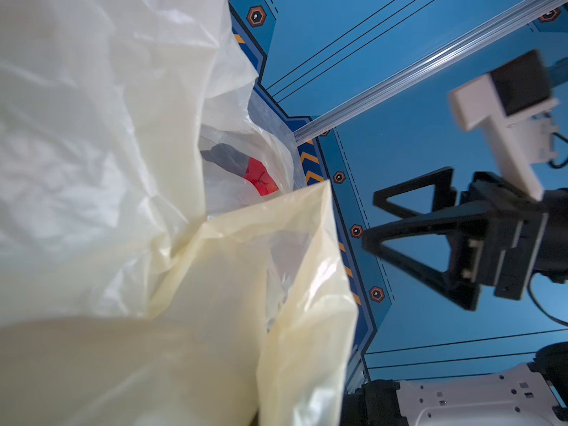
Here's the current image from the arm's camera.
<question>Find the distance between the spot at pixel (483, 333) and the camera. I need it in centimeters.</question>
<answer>64.0</answer>
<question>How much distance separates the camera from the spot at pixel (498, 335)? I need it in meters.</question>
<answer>0.626</answer>
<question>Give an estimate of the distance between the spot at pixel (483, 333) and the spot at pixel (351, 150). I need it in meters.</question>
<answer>0.627</answer>
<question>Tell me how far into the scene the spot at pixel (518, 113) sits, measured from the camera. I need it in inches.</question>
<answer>6.3</answer>
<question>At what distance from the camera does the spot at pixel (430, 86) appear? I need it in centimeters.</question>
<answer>79.8</answer>
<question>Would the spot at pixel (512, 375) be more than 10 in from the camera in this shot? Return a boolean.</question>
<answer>true</answer>
